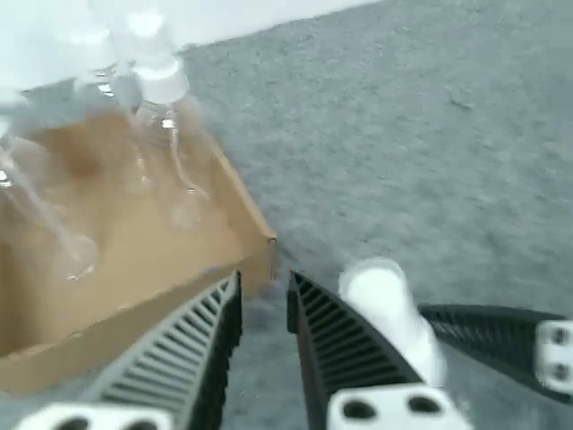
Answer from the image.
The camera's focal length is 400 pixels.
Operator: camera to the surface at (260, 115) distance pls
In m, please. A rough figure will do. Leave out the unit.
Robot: 0.34
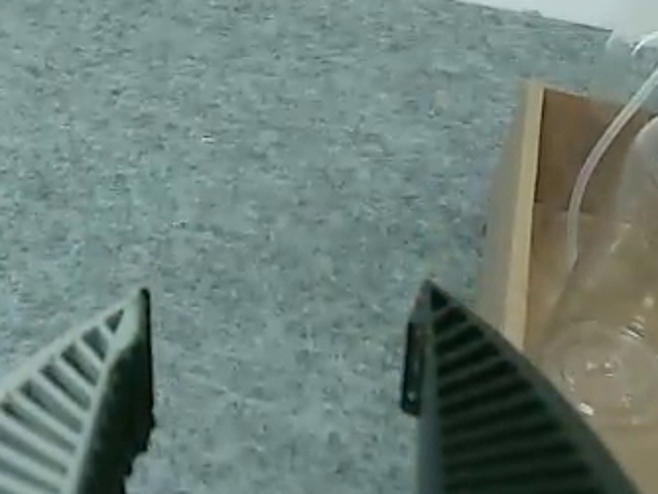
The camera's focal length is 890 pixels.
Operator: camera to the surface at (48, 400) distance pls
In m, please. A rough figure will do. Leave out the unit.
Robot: 0.10
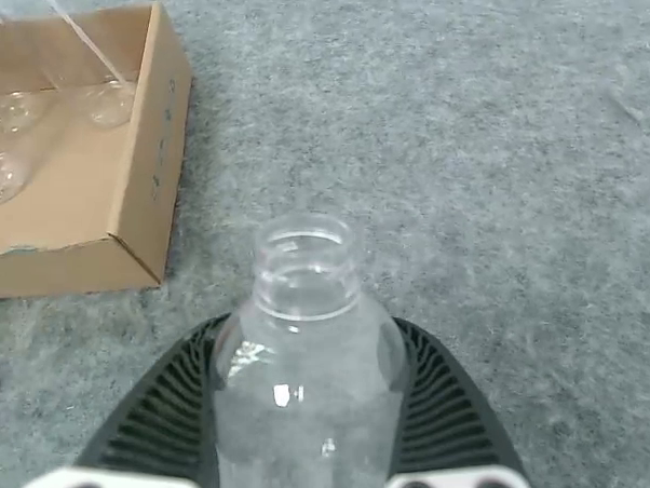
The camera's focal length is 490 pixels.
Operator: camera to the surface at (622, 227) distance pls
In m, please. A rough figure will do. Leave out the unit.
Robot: 0.23
